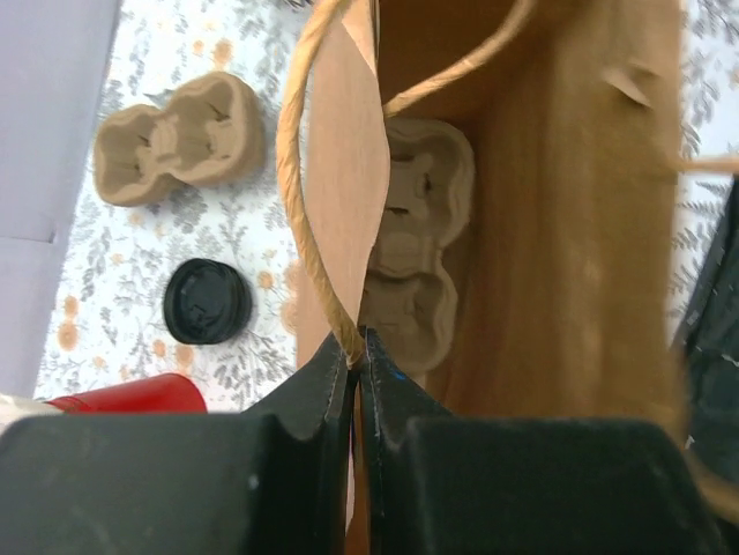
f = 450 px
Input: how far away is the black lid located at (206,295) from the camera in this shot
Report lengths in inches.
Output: 19.1 inches
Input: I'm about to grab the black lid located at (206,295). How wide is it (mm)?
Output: 98 millimeters
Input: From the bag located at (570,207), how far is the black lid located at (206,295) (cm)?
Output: 37.8 centimeters
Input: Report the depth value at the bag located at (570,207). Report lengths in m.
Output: 0.231 meters
